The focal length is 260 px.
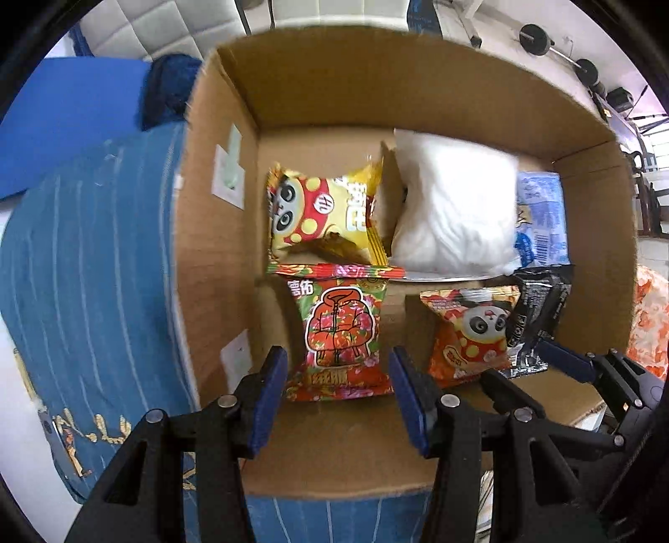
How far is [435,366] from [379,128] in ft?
0.615

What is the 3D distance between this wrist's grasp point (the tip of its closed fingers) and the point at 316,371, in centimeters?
3.7

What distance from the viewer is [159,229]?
0.558ft

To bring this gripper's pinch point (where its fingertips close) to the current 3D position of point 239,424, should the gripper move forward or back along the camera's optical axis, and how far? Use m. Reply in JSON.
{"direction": "back", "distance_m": 0.062}

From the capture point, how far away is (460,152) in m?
0.140

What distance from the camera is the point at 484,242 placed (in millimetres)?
143

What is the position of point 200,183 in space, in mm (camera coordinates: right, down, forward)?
(-60, -45, 97)

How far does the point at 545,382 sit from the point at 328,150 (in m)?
0.276

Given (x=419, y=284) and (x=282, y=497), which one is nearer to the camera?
(x=282, y=497)

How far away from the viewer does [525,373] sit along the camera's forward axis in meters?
0.188

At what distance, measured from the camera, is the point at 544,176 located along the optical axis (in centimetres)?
14.3

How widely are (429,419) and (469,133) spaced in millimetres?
204

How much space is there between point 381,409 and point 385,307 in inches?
3.12

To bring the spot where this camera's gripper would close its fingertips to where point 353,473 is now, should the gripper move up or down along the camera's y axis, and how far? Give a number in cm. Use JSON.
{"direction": "down", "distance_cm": 7.2}

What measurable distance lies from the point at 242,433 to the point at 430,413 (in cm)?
5.9

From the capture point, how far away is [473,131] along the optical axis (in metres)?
0.158

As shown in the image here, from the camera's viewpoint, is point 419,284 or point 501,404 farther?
point 419,284

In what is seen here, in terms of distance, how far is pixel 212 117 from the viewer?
9.5 cm

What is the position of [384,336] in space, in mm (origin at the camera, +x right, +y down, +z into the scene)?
(37, 39, 188)

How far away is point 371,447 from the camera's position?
138mm

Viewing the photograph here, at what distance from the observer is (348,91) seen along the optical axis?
4.98 inches

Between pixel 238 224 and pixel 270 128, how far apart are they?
0.272ft

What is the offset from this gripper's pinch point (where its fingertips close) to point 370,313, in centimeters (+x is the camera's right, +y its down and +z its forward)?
(2.2, -1.7, 2.5)

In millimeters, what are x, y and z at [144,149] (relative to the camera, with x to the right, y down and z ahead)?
(-171, -121, 160)
